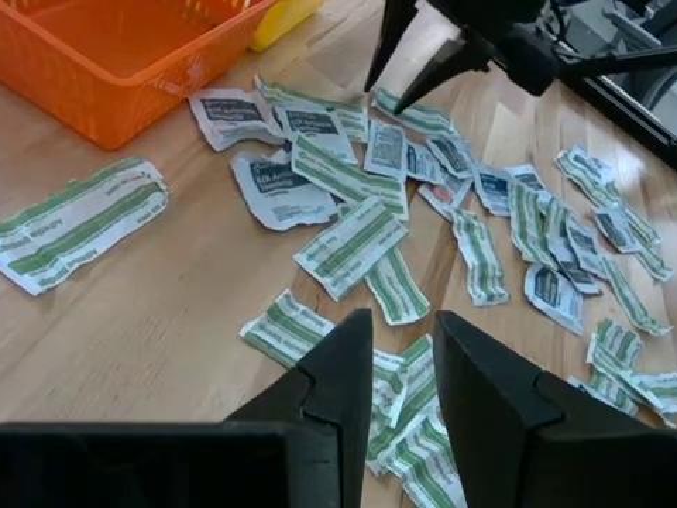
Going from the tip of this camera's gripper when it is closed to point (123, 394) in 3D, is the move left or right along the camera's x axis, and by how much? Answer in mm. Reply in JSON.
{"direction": "left", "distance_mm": 99}

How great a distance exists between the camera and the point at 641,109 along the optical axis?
0.703 meters

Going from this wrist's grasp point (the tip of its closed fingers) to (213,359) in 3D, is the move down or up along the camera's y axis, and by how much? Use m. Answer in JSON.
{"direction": "down", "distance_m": 0.026}

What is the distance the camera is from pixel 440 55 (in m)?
0.356

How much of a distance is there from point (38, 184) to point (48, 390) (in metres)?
0.098

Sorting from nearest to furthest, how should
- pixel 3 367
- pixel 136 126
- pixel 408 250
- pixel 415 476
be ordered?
1. pixel 3 367
2. pixel 415 476
3. pixel 136 126
4. pixel 408 250

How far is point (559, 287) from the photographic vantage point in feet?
1.148

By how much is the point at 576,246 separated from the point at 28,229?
395mm

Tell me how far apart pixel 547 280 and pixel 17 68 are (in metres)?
0.354

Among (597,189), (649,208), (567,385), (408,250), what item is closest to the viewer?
(567,385)

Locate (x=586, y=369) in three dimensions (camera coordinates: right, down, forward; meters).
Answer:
(0.174, 0.081, 0.310)

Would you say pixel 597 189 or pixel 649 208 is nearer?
pixel 597 189

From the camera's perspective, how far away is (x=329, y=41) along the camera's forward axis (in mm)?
411

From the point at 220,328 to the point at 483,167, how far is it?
0.287m

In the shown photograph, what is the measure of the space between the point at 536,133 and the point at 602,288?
21.1 centimetres

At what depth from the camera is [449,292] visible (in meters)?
0.294

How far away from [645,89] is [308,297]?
83.76 inches

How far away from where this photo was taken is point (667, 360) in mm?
364

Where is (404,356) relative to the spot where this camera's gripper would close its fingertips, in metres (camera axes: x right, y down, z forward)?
(0.020, 0.036, 0.139)

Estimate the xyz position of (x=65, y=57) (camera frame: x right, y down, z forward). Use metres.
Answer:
(-0.110, -0.080, 0.189)

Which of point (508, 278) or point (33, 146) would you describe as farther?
point (508, 278)

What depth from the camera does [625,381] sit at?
31.3 cm

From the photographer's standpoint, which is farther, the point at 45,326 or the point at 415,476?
the point at 415,476

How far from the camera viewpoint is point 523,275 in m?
0.340

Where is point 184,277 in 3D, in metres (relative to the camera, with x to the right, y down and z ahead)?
(-0.073, 0.011, 0.220)

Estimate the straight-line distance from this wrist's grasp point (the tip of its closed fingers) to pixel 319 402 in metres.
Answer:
0.049

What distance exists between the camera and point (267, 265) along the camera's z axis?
9.64 inches
